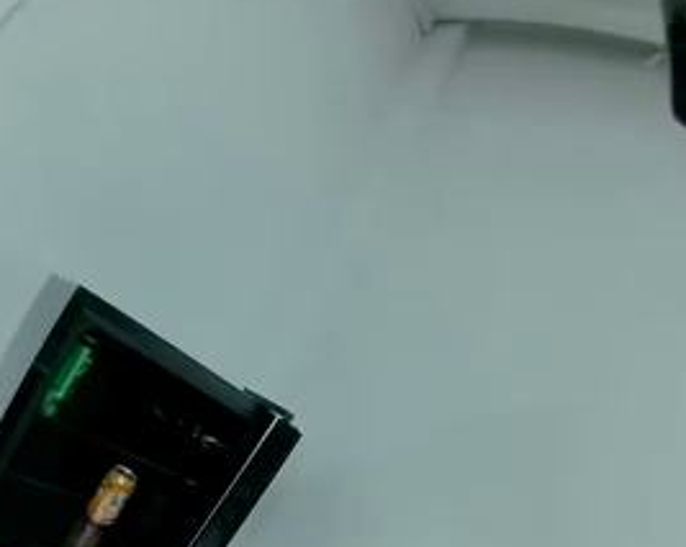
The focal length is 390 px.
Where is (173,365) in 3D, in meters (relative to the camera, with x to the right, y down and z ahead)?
(-0.205, 0.108, 0.440)

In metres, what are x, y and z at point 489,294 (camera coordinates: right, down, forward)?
(0.339, 0.036, 0.961)

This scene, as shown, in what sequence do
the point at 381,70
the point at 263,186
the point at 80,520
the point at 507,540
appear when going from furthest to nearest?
the point at 381,70 > the point at 263,186 > the point at 507,540 > the point at 80,520

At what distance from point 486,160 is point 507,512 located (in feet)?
2.945

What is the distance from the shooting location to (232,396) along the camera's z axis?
512 mm

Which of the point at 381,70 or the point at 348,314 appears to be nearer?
the point at 348,314

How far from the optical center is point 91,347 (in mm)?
475

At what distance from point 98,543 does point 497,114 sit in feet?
5.051

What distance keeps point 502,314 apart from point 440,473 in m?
0.379

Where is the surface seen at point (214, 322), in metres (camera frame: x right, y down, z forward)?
(-0.300, 0.108, 0.899)

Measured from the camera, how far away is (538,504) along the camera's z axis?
2.246 feet

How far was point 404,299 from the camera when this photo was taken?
100.8 centimetres

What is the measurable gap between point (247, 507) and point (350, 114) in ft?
3.502

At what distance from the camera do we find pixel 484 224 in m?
1.069

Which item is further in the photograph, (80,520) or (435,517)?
(435,517)

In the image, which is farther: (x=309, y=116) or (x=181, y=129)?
(x=309, y=116)

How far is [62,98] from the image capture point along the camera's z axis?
55.6 cm

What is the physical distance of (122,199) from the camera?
26.42 inches

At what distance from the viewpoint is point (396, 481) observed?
76.6 centimetres

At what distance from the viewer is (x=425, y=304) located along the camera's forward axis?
38.87 inches

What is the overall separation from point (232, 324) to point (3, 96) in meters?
0.688

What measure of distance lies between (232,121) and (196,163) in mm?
133

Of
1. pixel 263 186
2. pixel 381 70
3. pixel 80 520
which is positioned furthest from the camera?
pixel 381 70
